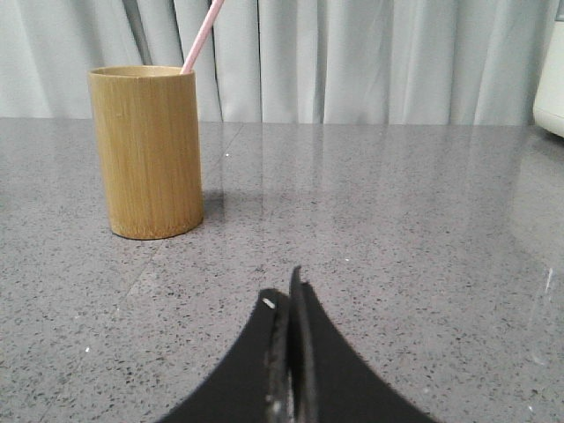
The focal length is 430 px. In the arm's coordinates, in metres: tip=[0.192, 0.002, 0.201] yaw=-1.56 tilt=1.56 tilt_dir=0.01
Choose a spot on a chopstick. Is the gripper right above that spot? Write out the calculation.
Chopstick: pixel (204, 33)
Spot straight below the gripper: below the picture
Offset right in the picture ~ -0.063 m
Offset up in the picture ~ 0.277 m
Picture right, in the arm's axes = (cos(yaw), sin(yaw)) = (cos(-1.56), sin(-1.56)) = (0.011, -1.000)
Picture up, in the arm's axes = (-sin(yaw), cos(yaw)) = (1.000, 0.011)
Move = offset right * picture right + offset up * picture up = -0.063 * (0.011, -1.000) + 0.277 * (1.000, 0.011) = (0.276, 0.066) m
Goal = tip + move = (0.192, 0.002) + (0.276, 0.066) = (0.468, 0.068) m
Distance to move = sqrt(0.276**2 + 0.066**2) = 0.284 m
Lined up (within 0.02 m)? 0.284 >= 0.02, so no
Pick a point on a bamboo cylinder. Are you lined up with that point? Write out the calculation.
Bamboo cylinder: pixel (147, 150)
Spot straight below the gripper: below the picture
Offset right in the picture ~ -0.107 m
Offset up in the picture ~ 0.225 m
Picture right, in the arm's axes = (cos(yaw), sin(yaw)) = (cos(-1.56), sin(-1.56)) = (0.011, -1.000)
Picture up, in the arm's axes = (-sin(yaw), cos(yaw)) = (1.000, 0.011)
Move = offset right * picture right + offset up * picture up = -0.107 * (0.011, -1.000) + 0.225 * (1.000, 0.011) = (0.224, 0.109) m
Goal = tip + move = (0.192, 0.002) + (0.224, 0.109) = (0.416, 0.111) m
Distance to move = sqrt(0.224**2 + 0.109**2) = 0.249 m
Lined up (within 0.02 m)? 0.249 >= 0.02, so no
